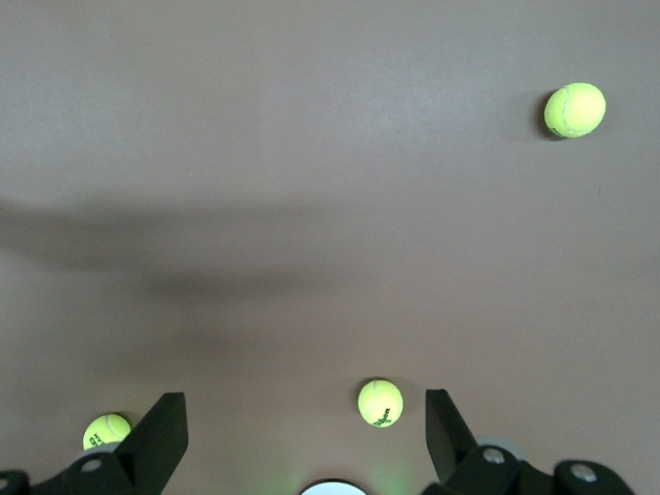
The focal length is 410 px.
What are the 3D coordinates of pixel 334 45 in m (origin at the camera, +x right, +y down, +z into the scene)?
(0.006, -0.265, 0.533)

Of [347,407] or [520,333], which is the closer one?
[520,333]

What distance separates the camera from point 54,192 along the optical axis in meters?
0.595

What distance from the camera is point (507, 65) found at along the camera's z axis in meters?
0.530

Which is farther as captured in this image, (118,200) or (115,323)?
(115,323)

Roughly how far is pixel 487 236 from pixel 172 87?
0.487 meters

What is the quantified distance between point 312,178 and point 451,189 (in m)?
0.197

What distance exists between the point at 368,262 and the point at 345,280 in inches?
1.73

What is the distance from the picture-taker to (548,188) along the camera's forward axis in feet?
1.854

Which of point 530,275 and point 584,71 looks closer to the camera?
point 584,71

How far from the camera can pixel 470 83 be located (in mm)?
537

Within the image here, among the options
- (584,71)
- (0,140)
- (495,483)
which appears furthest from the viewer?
(0,140)

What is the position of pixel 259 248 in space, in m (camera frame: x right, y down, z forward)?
(-0.105, 0.002, 0.604)

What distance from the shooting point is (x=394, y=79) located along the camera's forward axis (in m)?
0.540

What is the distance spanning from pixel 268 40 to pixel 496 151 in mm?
342

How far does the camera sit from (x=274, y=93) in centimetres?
55.1

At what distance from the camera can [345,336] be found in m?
0.633

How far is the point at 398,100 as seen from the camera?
54.7 centimetres

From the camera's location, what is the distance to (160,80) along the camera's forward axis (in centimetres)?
55.2

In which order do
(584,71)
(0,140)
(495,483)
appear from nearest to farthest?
(495,483), (584,71), (0,140)

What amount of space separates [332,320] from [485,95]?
38.5 cm

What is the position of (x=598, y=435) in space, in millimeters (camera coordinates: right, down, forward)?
(442, 310, 658)

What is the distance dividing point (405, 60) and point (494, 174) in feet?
0.650
